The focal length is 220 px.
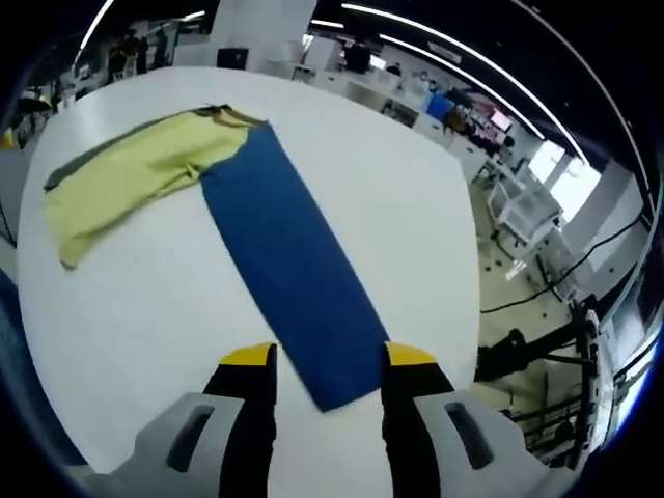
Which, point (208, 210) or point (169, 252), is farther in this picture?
point (208, 210)

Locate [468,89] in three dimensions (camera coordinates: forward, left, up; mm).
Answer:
(3495, -3456, 3955)

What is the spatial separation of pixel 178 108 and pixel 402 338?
674 mm

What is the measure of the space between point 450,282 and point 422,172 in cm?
31.6

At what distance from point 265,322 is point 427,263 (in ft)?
0.688

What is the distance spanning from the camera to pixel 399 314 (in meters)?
0.203

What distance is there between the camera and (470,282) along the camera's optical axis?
26.9 cm

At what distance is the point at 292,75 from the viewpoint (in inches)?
91.03

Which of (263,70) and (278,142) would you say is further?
(263,70)

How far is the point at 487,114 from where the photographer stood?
3.460m

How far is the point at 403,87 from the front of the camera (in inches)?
66.97

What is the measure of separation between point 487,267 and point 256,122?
2122 millimetres

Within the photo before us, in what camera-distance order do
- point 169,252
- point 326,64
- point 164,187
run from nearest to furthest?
point 169,252 < point 164,187 < point 326,64

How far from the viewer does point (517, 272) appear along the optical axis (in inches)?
73.83

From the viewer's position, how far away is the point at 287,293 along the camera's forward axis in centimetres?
18.2

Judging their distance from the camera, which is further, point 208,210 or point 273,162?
point 273,162

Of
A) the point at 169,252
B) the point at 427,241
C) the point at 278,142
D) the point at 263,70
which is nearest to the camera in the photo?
the point at 169,252

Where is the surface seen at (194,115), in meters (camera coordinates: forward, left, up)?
(0.344, 0.288, 0.289)

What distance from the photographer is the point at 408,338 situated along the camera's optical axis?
18.9cm

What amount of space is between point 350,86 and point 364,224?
2.310 meters

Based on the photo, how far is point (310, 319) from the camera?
0.173 m

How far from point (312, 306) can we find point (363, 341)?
0.053 metres

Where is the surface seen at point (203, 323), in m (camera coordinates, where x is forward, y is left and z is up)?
(0.145, 0.097, -0.057)
